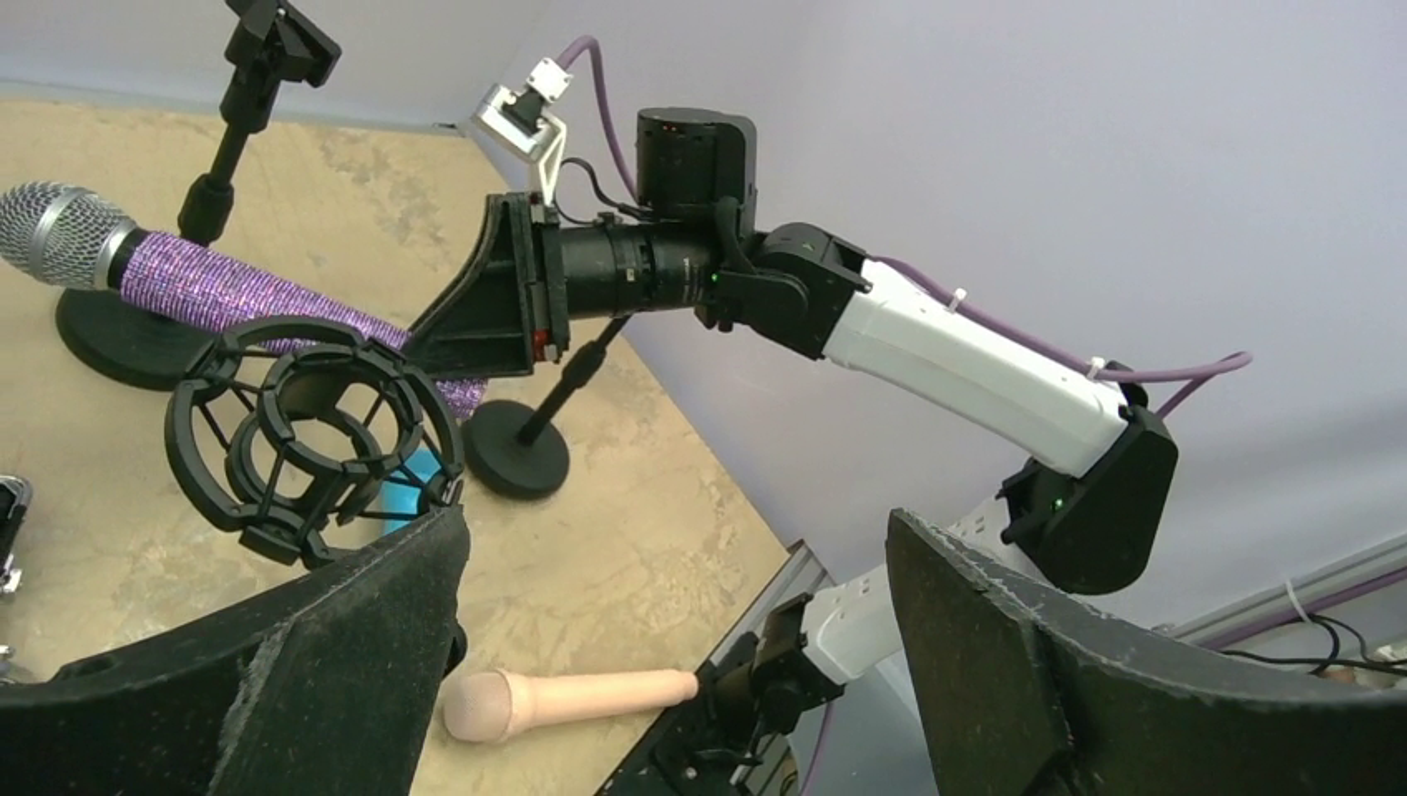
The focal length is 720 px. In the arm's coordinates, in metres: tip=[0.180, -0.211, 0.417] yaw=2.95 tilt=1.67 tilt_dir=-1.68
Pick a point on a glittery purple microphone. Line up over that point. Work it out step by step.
Glittery purple microphone: pixel (70, 236)
Where the gripper would land: below the picture
Gap right in the picture: about -0.200 m
Gap up in the picture: about 0.214 m
Picture right, in the arm's axes = (cos(yaw), sin(yaw)) = (cos(2.95), sin(2.95)) = (-0.982, 0.190)
Picture up, in the arm's axes = (-sin(yaw), cos(yaw)) = (-0.190, -0.982)
Move = gap right * picture right + gap up * picture up = -0.200 * (-0.982, 0.190) + 0.214 * (-0.190, -0.982) = (0.156, -0.248) m
New position = tip + move = (0.180, -0.211) + (0.156, -0.248) = (0.336, -0.459) m
Distance to move = sqrt(0.156^2 + (-0.248)^2) = 0.293 m
Already lined up (within 0.02 m)? 0.293 >= 0.02, so no
